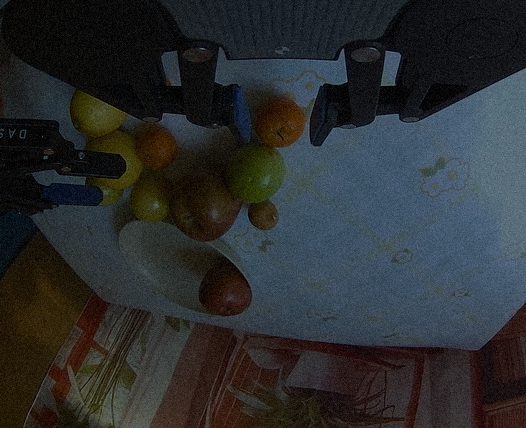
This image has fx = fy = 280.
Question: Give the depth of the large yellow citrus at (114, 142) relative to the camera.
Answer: 22.7 cm

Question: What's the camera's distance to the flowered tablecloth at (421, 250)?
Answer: 25.7 cm

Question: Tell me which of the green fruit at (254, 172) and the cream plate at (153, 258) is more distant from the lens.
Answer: the cream plate

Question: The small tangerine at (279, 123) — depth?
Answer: 18.4 cm

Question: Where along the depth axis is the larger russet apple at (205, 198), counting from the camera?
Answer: 21.8 cm

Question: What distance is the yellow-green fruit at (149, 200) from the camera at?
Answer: 26.2 cm

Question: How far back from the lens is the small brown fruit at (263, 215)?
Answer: 25.4 cm

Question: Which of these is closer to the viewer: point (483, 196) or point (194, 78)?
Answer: point (194, 78)

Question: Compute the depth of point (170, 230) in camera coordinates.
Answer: 33.8 cm

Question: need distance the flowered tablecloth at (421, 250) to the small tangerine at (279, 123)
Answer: 19.2 cm

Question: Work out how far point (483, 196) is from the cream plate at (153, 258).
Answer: 41.2 cm

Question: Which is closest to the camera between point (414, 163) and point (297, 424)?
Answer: point (414, 163)

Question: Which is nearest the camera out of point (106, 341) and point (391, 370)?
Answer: point (391, 370)

